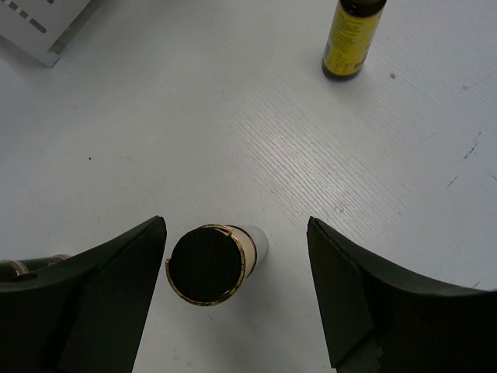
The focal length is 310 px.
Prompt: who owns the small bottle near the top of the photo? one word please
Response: unknown

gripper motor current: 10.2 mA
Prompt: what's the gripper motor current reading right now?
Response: 10.2 mA

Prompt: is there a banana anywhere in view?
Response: no, there isn't one

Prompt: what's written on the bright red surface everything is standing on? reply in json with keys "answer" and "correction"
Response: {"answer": null, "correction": "the surface isn't bright red, it's a pale greyish white, and no writing can be seen on it"}

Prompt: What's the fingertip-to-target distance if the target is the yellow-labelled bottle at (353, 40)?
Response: 21.2 centimetres.

